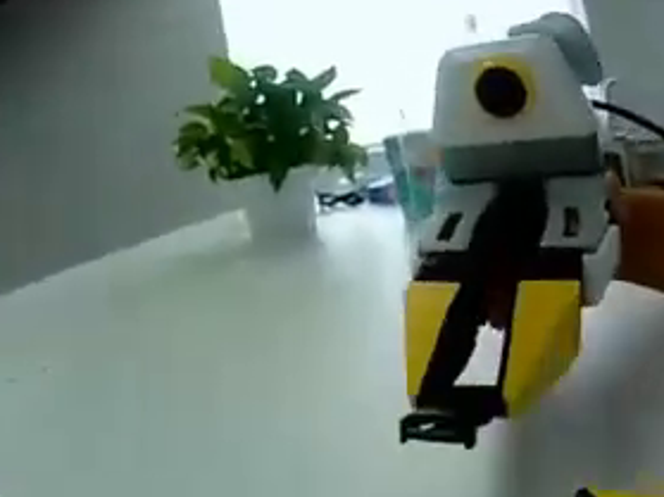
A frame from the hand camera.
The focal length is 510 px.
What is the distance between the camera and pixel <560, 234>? Depth: 0.190 m.
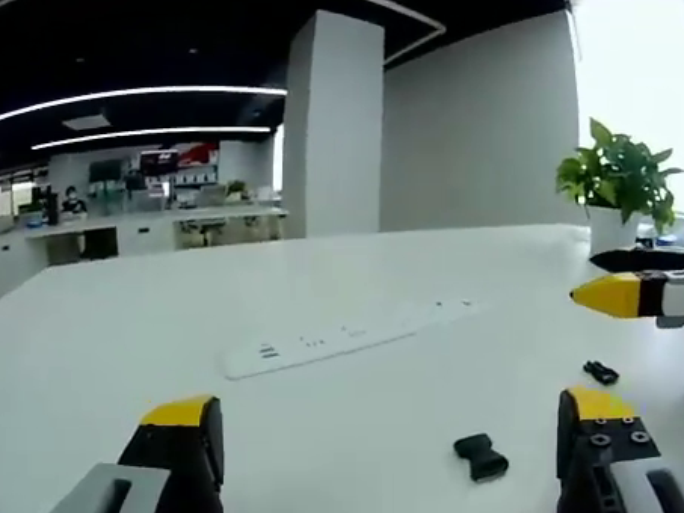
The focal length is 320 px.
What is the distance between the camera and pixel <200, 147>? Depth: 4.604 m.
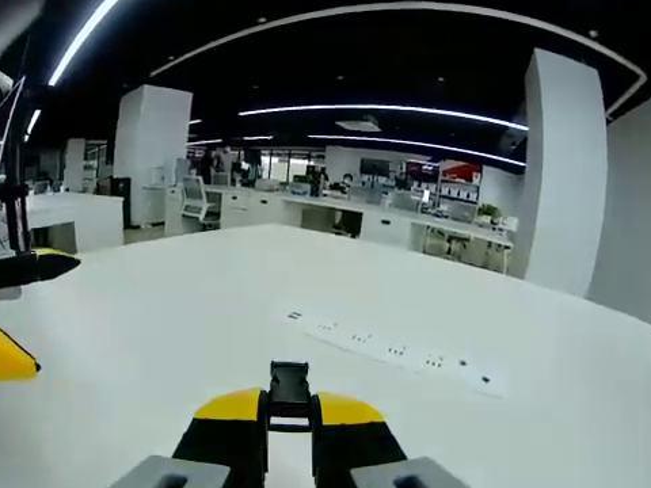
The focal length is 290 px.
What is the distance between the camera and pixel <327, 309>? Depth: 0.360 m.
